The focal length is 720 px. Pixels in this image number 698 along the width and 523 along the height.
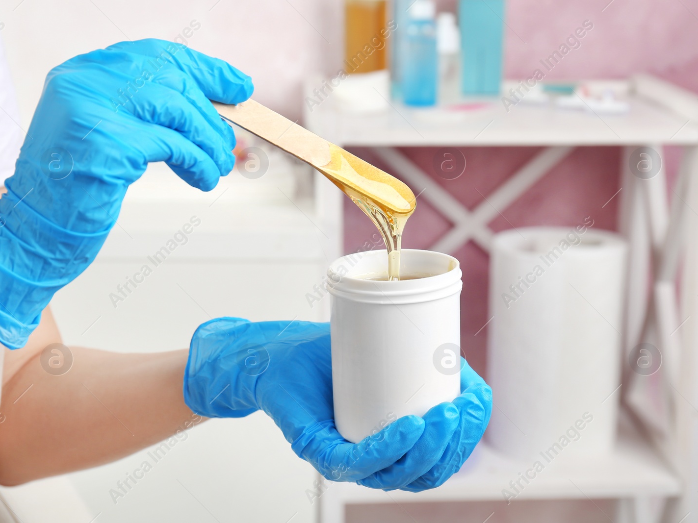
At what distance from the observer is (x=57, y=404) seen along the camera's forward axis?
0.79 meters

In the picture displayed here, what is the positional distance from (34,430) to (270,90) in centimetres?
87

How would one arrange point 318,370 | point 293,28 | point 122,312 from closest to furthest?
point 318,370 < point 122,312 < point 293,28

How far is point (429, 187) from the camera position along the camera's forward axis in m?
1.52

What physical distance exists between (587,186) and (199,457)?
0.97 metres

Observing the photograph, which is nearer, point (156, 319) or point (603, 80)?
point (156, 319)

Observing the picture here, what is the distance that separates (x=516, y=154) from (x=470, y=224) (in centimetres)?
18

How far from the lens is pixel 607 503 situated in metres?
1.68

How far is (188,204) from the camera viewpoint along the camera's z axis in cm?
125

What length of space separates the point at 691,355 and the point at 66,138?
1081 millimetres

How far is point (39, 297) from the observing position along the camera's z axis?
61cm

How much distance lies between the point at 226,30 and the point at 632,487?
1.16 m

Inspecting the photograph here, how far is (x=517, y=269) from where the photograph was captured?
1.26m

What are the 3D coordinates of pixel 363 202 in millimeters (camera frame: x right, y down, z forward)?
(13, -52, 630)

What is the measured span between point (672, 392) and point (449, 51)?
2.45 ft

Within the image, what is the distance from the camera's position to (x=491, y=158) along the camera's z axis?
5.03 feet

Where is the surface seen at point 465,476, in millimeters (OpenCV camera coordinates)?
(212, 394, 1315)

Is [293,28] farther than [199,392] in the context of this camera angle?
Yes

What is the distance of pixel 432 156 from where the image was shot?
4.98 ft

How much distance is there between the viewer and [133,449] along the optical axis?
31.1 inches

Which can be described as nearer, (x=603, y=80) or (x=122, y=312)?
(x=122, y=312)

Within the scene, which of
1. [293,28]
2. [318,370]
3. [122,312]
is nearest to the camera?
[318,370]

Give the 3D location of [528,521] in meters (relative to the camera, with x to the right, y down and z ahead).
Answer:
(0.42, 0.61, 1.69)
